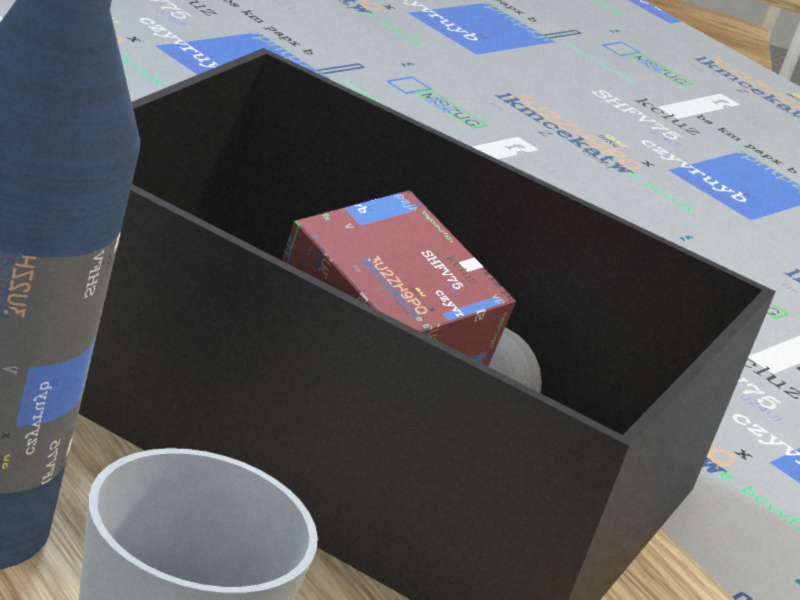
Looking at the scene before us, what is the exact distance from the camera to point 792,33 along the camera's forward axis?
13.915ft

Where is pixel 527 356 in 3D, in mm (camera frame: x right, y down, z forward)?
(62, 28, 969)

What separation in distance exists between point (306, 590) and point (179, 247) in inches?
6.27

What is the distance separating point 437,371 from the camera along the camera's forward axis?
82.6 centimetres

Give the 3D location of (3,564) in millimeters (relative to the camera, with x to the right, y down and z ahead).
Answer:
(-162, 108, 811)

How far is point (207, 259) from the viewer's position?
86.2cm

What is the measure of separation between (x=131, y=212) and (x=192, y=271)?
38 mm

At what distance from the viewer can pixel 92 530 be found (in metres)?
0.679

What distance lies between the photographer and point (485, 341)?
898 millimetres

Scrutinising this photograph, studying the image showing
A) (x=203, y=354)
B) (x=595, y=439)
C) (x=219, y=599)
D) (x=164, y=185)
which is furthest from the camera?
(x=164, y=185)

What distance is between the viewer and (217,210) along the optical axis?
1.081 meters

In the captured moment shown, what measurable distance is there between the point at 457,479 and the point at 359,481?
0.159 feet

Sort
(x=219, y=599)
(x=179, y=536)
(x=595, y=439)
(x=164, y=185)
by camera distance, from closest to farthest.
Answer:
(x=219, y=599) < (x=179, y=536) < (x=595, y=439) < (x=164, y=185)

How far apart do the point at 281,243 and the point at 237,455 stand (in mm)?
216

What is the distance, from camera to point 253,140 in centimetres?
106.7

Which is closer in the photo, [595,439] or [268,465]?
[595,439]

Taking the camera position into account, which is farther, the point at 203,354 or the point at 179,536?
the point at 203,354

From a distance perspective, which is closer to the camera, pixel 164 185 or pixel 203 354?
pixel 203 354

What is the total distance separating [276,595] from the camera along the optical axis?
67.8 centimetres

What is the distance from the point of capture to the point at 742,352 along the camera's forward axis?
0.955 meters

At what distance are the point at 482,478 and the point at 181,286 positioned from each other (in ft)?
0.523

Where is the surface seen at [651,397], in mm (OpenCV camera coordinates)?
(128, 50, 1006)

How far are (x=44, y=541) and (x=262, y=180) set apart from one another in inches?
11.90
